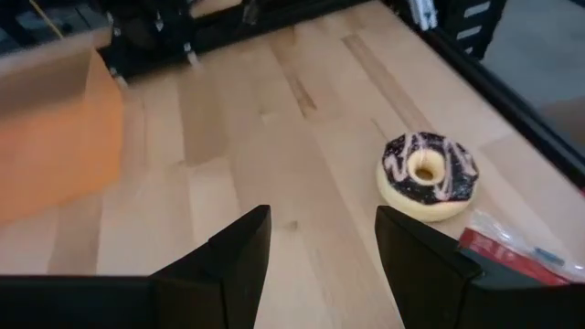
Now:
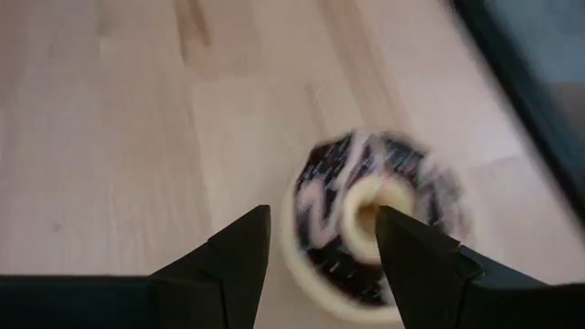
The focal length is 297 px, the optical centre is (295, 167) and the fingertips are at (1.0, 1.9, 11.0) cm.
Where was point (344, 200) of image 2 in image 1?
[407, 161]
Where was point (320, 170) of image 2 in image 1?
[392, 151]
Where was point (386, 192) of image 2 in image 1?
[428, 155]
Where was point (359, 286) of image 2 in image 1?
[423, 194]
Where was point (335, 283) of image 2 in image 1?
[411, 195]
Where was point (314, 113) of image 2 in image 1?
[380, 130]
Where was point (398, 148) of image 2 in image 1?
[430, 135]
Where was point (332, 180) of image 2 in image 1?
[399, 153]
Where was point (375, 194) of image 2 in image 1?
[423, 157]
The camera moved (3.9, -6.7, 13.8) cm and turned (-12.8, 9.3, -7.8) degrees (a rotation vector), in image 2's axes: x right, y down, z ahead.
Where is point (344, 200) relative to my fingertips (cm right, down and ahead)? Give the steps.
Same point in image 1: (407, 161)
Lens distortion: small
Without the rotation = (407, 161) rotated by (12.8, -9.3, 7.8) degrees = (361, 107)
Parallax in y = 107 - 200 = -93 px
Pixels from centre = 107 - 167 = -60 px
Depth = (focal length * move down - pixels from centre * move ahead) / parallax = (297 * (-6.7) - (-60) * 13.8) / (-93) = (-1989.9 - (-828)) / (-93) = -1161.9 / (-93) = 12.5 cm
Right of the camera = (x - centre x) * depth / focal length = (344 - 295) * 12.5 / 297 = 2.1 cm
Down from the camera = (y - centre y) * depth / focal length = (200 - 167) * 12.5 / 297 = 1.4 cm
From the fingertips = (right, down, depth) - fingertips = (2.1, 1.4, 12.5) - (1.0, 1.9, 11.0) = (1.1, -0.5, 1.5) cm
Between the fingers? no
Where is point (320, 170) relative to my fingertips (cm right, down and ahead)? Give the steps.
Same point in image 1: (392, 151)
Lens distortion: small
Without the rotation = (392, 151) rotated by (12.8, -9.3, 7.8) degrees = (349, 95)
Parallax in y = 95 - 170 = -75 px
Pixels from centre = 95 - 167 = -72 px
Depth = (focal length * move down - pixels from centre * move ahead) / parallax = (297 * (-6.7) - (-72) * 13.8) / (-75) = (-1989.9 - (-993.6)) / (-75) = -996.3 / (-75) = 13.3 cm
Right of the camera = (x - centre x) * depth / focal length = (320 - 295) * 13.3 / 297 = 1.1 cm
Down from the camera = (y - centre y) * depth / focal length = (170 - 167) * 13.3 / 297 = 0.1 cm
From the fingertips = (right, down, depth) - fingertips = (1.1, 0.1, 13.3) - (1.0, 1.9, 11.0) = (0.1, -1.8, 2.3) cm
Between the fingers? no
